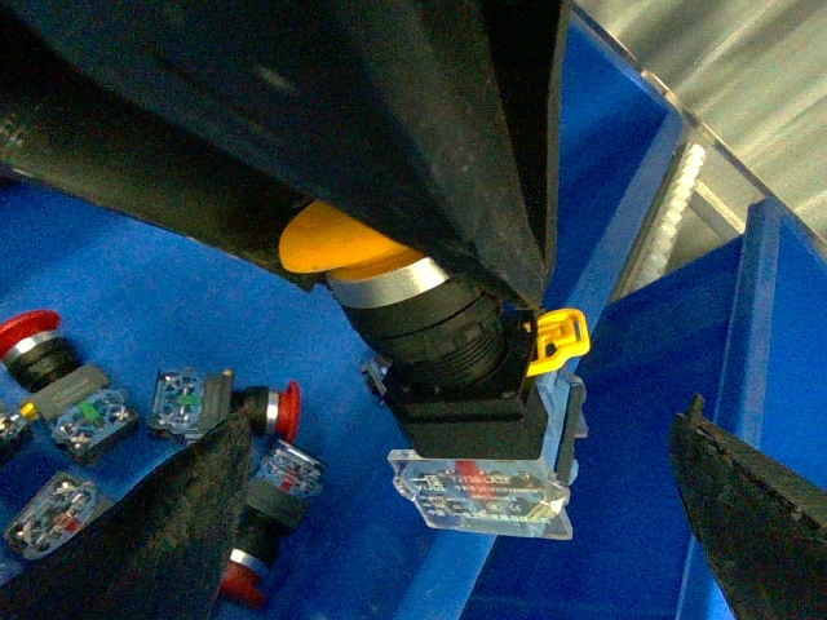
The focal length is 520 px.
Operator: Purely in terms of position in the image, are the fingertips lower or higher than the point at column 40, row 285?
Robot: lower
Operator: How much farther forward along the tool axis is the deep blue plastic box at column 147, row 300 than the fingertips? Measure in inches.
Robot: 8
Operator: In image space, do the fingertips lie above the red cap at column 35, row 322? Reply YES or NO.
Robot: NO
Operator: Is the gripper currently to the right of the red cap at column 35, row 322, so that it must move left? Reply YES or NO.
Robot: YES
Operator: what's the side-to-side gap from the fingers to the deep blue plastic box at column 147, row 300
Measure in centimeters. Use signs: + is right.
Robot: -17
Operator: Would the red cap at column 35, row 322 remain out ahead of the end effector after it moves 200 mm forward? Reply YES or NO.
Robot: NO
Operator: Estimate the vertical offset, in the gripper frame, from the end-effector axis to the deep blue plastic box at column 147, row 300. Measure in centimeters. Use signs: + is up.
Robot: -8
